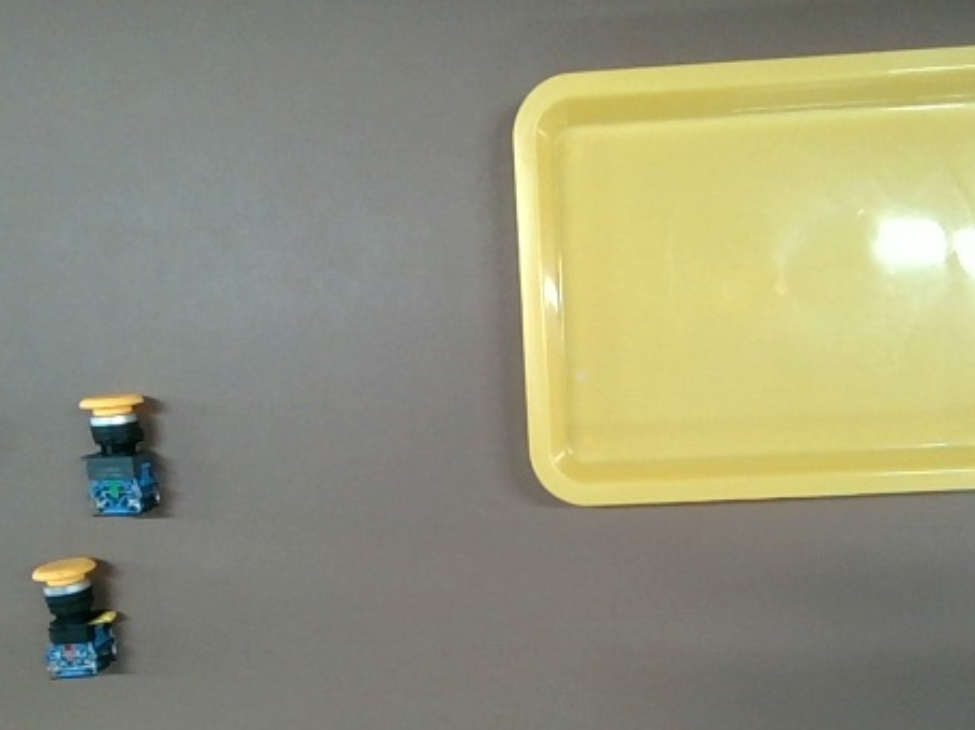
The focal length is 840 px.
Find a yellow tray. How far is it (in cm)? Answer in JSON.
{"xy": [782, 487], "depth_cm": 52.6}
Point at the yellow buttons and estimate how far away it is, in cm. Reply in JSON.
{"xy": [74, 616], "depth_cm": 57.1}
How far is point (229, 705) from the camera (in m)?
0.594
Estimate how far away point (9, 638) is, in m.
0.599
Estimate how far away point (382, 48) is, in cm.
53.4
